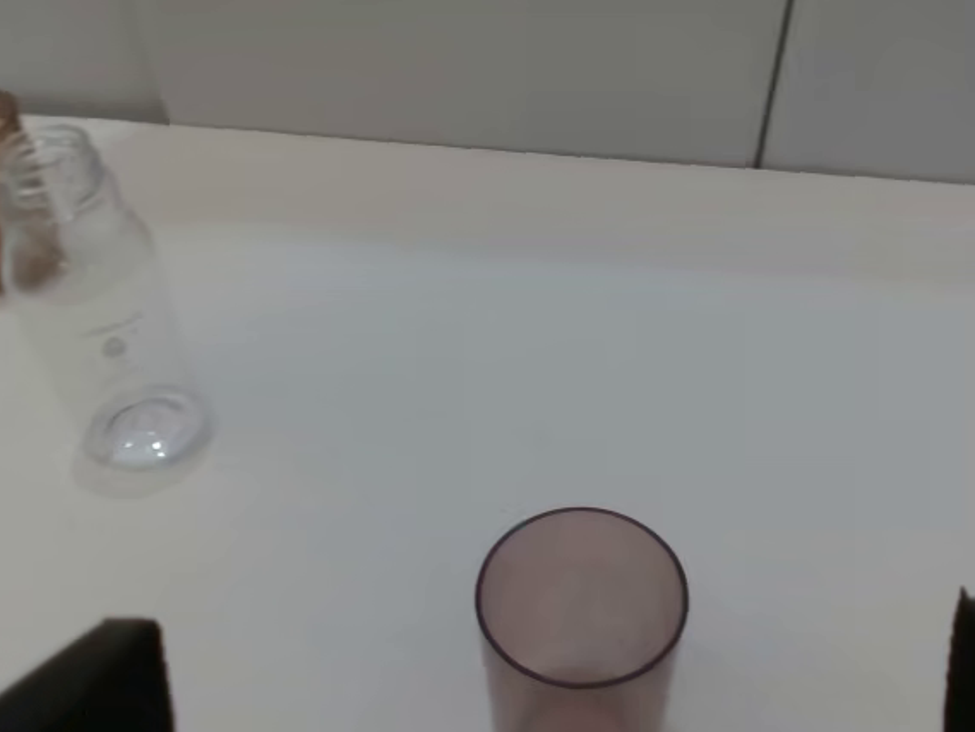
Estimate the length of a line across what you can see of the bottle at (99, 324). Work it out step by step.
Actual size: about 15.7 cm
Endpoints: (27, 132), (153, 467)
Size in pixels = sqrt((153 - 27)^2 + (467 - 132)^2) = 358 px
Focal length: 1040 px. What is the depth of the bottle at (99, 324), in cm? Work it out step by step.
Distance = focal length * actual size / size in pixels = 1040 * 15.7 / 358 = 45.6 cm
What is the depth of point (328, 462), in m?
0.491
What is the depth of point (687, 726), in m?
0.397
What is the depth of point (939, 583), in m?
0.444
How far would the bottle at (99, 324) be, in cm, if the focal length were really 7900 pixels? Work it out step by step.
Distance = focal length * actual size / size in pixels = 7900 * 15.7 / 358 = 346.5 cm
